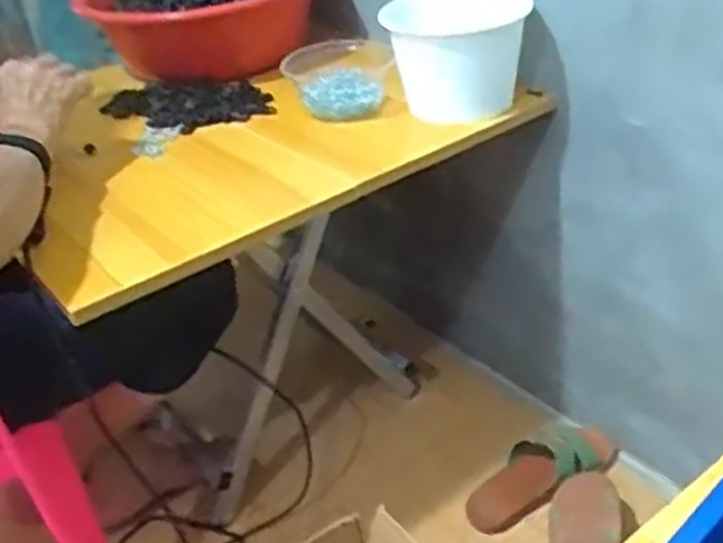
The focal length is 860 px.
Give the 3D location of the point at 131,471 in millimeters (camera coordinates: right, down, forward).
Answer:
(-292, 255, 1114)

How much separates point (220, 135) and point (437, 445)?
1.740 feet

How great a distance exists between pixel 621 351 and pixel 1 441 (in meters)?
0.714

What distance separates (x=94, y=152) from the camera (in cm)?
104.7

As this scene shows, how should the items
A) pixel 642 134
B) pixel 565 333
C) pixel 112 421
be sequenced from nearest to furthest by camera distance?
pixel 642 134
pixel 112 421
pixel 565 333

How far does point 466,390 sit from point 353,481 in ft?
0.678

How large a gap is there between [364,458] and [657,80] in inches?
26.07

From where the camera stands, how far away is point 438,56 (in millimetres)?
931

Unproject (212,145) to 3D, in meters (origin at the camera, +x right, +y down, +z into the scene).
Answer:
(-0.177, -0.150, 1.029)

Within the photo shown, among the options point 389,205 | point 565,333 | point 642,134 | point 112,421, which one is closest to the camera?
point 642,134

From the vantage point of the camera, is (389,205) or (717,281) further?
(389,205)

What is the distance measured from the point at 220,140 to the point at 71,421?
36.1cm

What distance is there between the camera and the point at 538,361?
49.62 inches

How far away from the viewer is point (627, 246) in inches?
39.00

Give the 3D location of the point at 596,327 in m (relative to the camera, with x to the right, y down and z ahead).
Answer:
(0.300, 0.071, 1.086)

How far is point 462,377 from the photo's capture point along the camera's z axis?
126.0cm

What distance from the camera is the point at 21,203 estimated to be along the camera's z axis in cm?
73.9

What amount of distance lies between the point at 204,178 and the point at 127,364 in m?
0.235

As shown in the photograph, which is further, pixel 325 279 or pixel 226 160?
pixel 325 279

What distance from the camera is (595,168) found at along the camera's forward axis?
38.04 inches

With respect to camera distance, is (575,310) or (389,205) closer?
(575,310)

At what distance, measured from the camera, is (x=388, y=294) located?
4.963ft

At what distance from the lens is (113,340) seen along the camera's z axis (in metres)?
0.902
